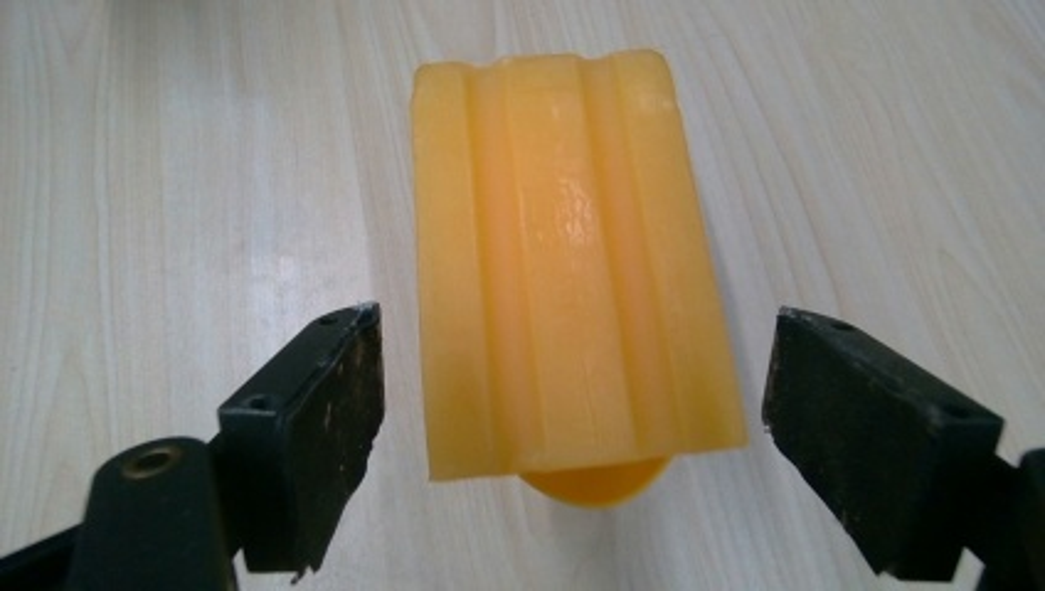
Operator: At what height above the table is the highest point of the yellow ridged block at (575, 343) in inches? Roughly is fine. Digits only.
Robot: 3
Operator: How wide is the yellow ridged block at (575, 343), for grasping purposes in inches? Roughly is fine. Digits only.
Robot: 3
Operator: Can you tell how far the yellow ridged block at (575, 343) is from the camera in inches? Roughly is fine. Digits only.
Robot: 5
